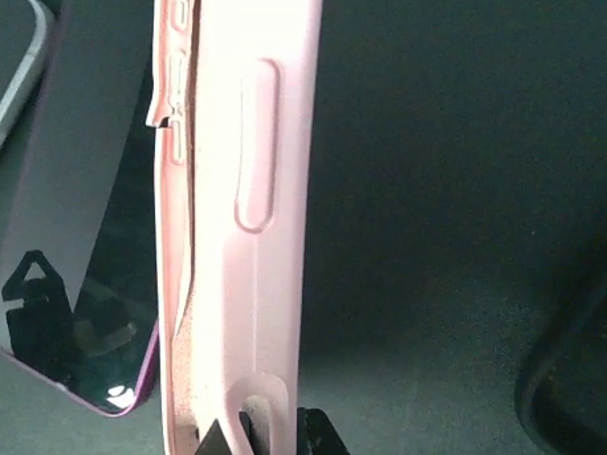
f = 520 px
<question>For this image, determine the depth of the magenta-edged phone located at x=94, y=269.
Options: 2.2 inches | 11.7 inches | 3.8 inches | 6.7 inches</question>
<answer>6.7 inches</answer>
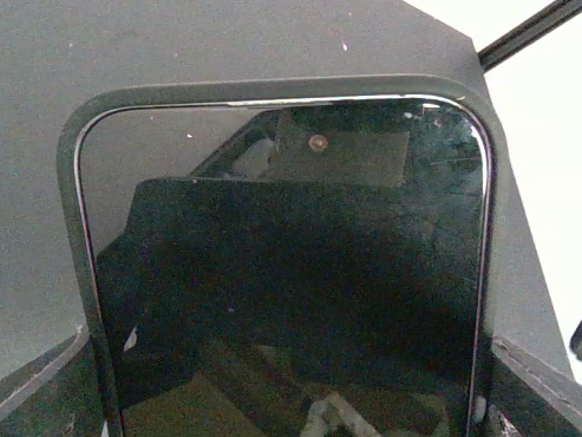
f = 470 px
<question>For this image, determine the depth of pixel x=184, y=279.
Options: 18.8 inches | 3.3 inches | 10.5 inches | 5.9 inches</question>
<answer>3.3 inches</answer>
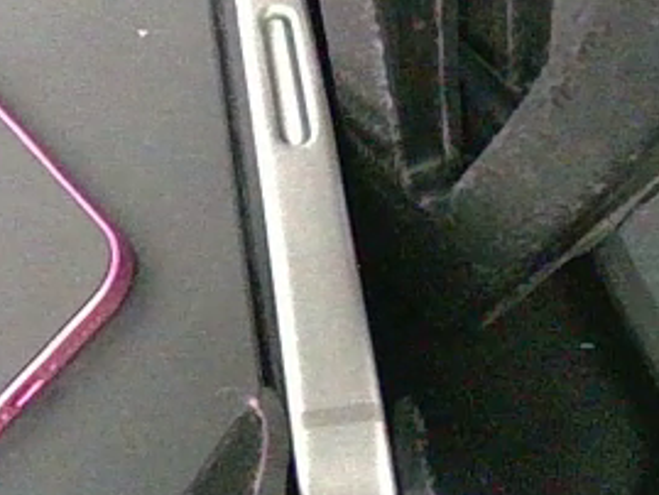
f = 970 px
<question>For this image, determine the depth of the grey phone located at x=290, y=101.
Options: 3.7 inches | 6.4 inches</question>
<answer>3.7 inches</answer>
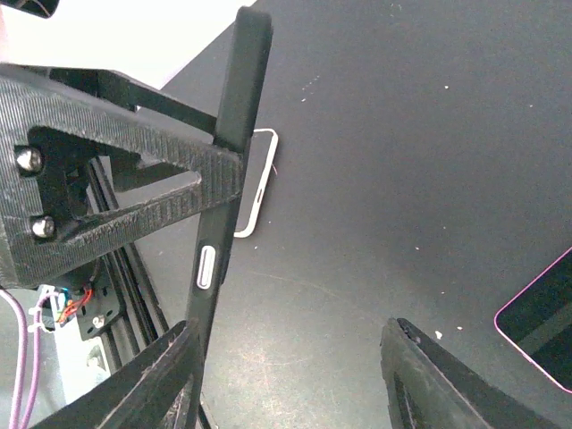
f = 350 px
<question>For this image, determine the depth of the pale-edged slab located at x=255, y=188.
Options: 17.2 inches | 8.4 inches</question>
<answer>17.2 inches</answer>
